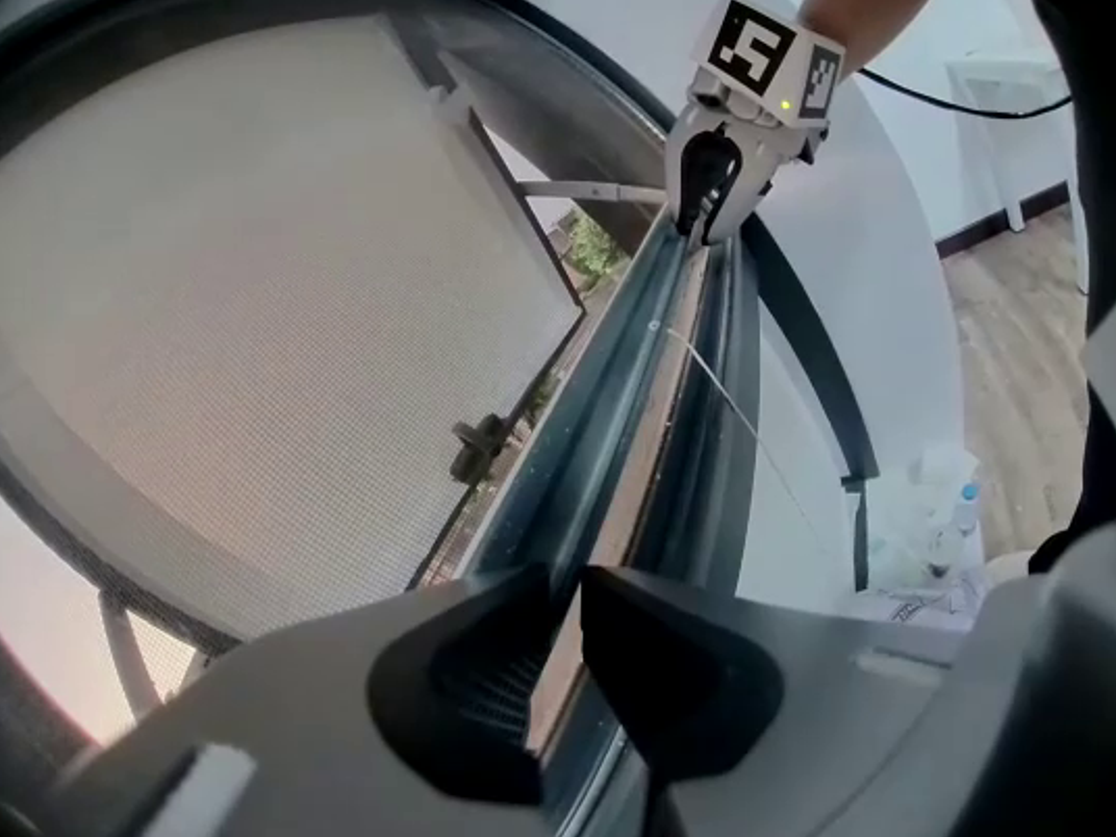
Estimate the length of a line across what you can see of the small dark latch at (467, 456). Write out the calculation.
Physical size: about 11.7 cm
Edges: (456, 480), (489, 415)
Apparent size = sqrt((489 - 456)^2 + (480 - 415)^2) = 73 px
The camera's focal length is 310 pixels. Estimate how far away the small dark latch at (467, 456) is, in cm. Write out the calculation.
Depth = focal length * physical size / apparent size = 310 * 11.7 / 73 = 49.7 cm
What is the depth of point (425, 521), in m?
0.417
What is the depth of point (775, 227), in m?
0.437
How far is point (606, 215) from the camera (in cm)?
55.3
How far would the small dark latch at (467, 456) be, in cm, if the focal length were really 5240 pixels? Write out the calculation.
Depth = focal length * physical size / apparent size = 5240 * 11.7 / 73 = 839.8 cm
